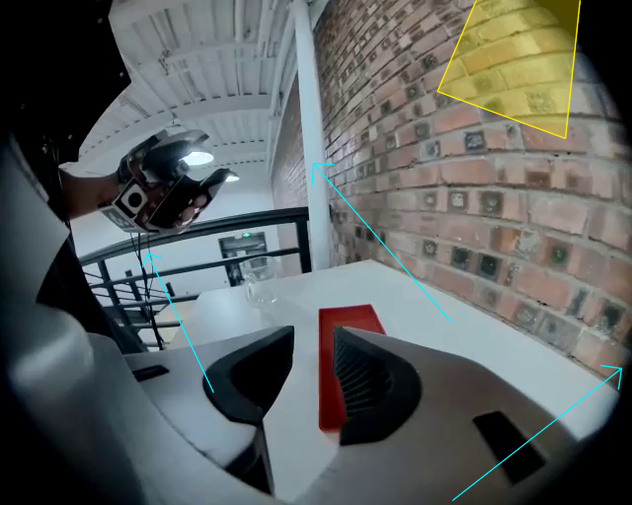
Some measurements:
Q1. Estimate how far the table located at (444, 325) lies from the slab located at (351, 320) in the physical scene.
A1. 183 millimetres

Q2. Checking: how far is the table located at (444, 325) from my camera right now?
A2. 211 millimetres

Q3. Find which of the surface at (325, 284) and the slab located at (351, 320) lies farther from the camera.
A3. the surface at (325, 284)

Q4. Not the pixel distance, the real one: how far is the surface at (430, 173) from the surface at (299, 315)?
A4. 459 millimetres

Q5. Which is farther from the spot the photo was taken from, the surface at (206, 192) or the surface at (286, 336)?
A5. the surface at (206, 192)

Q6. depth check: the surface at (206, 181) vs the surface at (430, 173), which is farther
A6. the surface at (430, 173)

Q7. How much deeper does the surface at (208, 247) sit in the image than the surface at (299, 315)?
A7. 4112 millimetres

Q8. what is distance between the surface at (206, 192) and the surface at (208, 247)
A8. 5530 millimetres

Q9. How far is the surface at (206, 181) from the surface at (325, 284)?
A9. 367 millimetres

